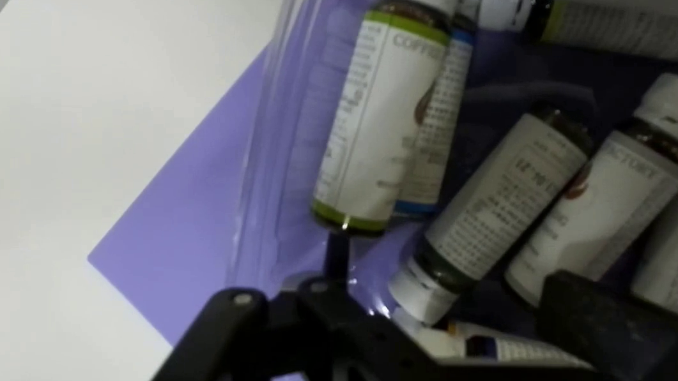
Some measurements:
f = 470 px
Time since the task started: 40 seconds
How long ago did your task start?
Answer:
40 seconds ago
How distant is the tilted bottle at (600,211) from the spot at pixel (45,253), in cm? A rough figure will do. Digits only.
Answer:
22
Find the depth of the spot at pixel (45,253). I need it in cm. A rough figure will do. Digits only.
Answer:
21
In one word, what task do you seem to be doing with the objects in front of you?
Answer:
Picking
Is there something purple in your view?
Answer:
Yes, there is a purple sheet on the white surface.
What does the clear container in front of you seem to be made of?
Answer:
Transparent plastic
Of the two, the tilted bottle at (600,211) and the spot at pixel (268,225), which is closest to the camera?
Answer:
tilted bottle at (600,211)
Compute the depth of the green-banded bottle at (383,121) in camera coordinates. I need it in cm. A rough figure will do. Digits only.
Answer:
13
